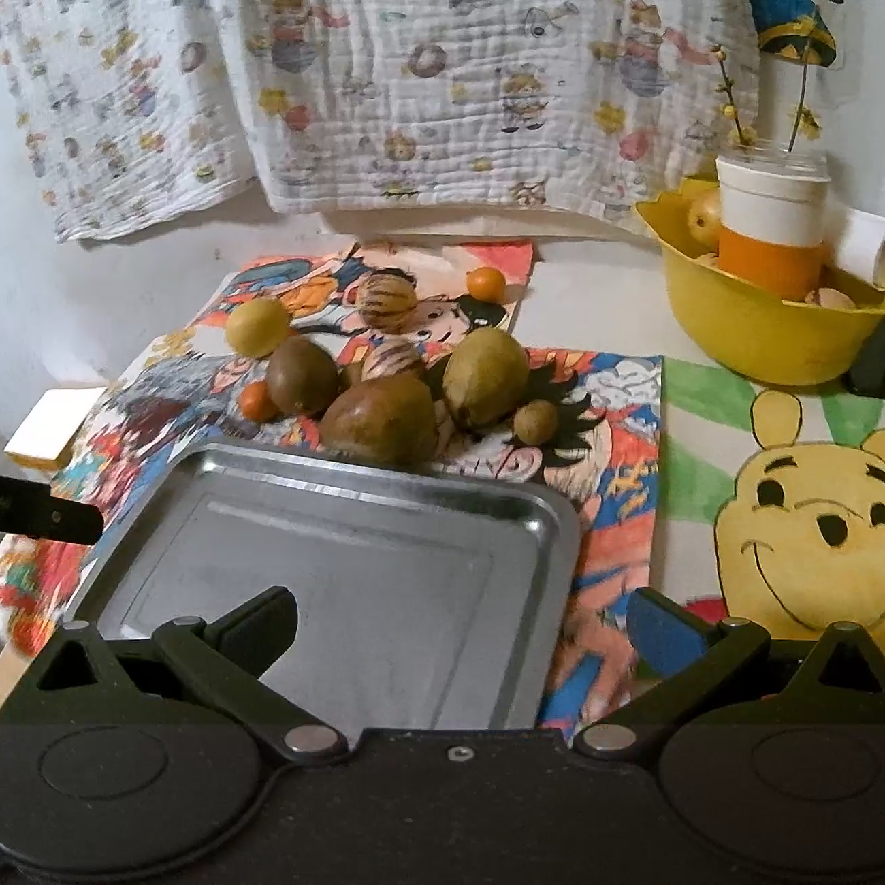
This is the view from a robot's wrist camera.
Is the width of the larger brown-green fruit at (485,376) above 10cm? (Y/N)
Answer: N.
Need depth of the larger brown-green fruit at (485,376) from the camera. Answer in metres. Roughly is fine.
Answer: ~0.31m.
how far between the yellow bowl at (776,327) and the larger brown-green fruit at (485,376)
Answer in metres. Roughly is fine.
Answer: ~0.19m.
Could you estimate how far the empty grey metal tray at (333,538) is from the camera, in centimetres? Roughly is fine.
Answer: ~30cm.
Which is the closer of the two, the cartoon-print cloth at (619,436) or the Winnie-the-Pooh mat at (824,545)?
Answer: The Winnie-the-Pooh mat.
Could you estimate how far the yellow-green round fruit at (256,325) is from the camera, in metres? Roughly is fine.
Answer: ~0.41m.
